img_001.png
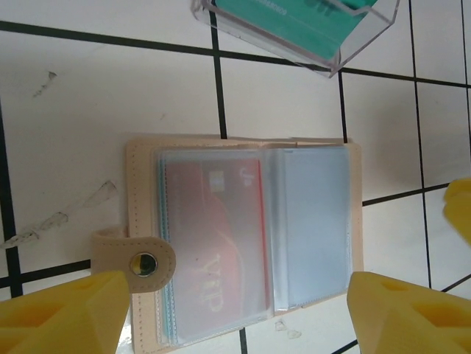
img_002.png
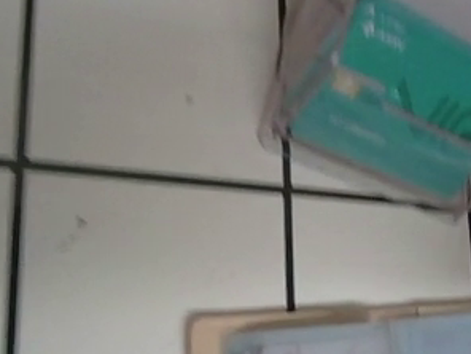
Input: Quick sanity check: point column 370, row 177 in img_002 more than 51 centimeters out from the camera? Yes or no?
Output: no
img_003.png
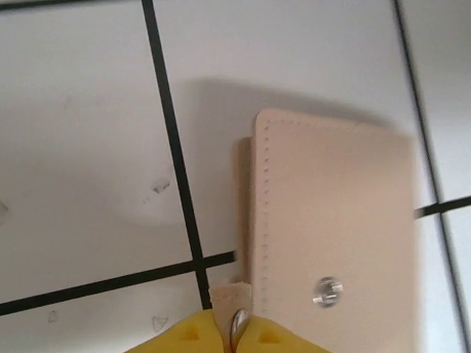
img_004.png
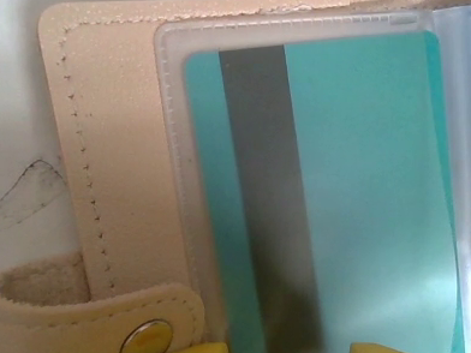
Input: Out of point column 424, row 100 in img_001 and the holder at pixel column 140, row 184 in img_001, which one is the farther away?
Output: Point column 424, row 100 in img_001 is further away.
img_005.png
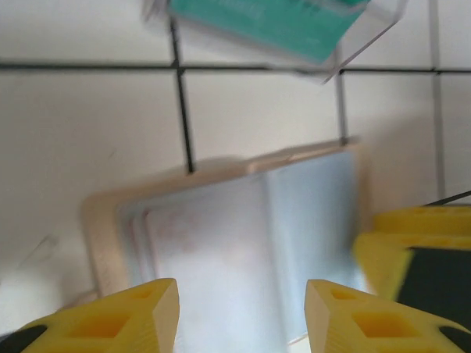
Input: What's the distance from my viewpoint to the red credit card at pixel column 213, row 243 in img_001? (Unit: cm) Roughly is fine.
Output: Maybe 15 centimeters.
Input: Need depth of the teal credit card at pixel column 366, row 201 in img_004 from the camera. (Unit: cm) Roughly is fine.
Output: Depth: 10 centimeters.
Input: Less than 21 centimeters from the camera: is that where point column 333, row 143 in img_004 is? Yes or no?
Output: yes
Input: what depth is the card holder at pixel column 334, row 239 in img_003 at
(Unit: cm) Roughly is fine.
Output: The card holder at pixel column 334, row 239 in img_003 sits about 13 centimeters away.
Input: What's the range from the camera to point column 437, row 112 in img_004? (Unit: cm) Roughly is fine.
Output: Somewhere near 10 centimeters.
